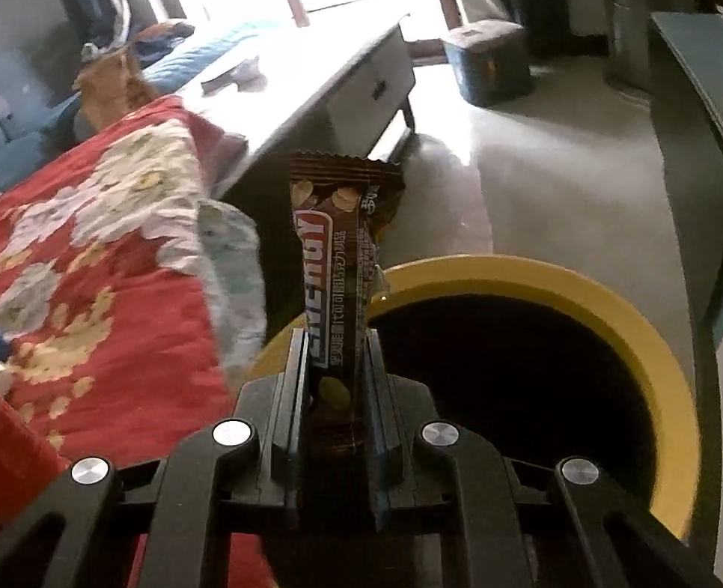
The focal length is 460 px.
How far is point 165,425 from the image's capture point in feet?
0.669

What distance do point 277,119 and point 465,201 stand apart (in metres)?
0.571

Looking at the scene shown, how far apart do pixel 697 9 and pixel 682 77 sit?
0.875m

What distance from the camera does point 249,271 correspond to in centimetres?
41.9

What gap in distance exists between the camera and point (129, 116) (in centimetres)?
64.0

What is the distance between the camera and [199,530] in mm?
59

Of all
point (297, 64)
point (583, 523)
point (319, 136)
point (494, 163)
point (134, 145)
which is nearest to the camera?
point (583, 523)

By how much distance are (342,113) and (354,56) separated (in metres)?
0.169

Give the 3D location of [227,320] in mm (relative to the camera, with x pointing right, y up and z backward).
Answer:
(-100, -22, -335)

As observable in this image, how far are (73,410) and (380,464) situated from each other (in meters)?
0.225

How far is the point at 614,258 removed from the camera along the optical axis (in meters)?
0.902

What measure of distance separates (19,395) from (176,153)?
305 millimetres

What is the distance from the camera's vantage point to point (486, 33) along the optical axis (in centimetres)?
139.1

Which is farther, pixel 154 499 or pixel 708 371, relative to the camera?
pixel 708 371

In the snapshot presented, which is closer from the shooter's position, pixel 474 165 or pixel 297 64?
pixel 297 64

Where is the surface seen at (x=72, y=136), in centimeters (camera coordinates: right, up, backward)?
(-137.8, 71.3, -178.0)

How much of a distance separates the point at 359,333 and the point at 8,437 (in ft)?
0.348

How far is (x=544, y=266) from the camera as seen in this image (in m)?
0.284

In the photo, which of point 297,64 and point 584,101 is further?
point 584,101

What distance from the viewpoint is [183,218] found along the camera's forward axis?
353 mm

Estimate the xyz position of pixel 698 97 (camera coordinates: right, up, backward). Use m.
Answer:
(0.532, 0.278, -0.520)

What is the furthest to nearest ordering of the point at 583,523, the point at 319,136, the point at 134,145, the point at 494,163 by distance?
the point at 494,163, the point at 319,136, the point at 134,145, the point at 583,523

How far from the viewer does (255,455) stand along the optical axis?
3.09 inches
